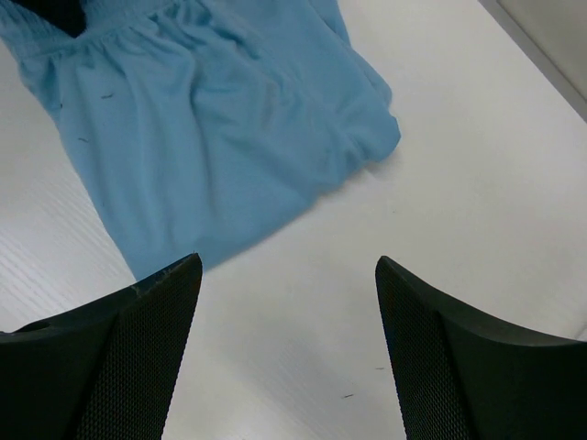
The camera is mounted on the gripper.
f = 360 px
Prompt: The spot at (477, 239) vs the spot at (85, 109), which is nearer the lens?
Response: the spot at (85, 109)

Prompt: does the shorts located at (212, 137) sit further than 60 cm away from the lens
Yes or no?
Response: no

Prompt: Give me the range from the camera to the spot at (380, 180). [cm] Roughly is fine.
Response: 32 cm

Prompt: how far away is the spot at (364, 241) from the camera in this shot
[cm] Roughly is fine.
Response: 32 cm

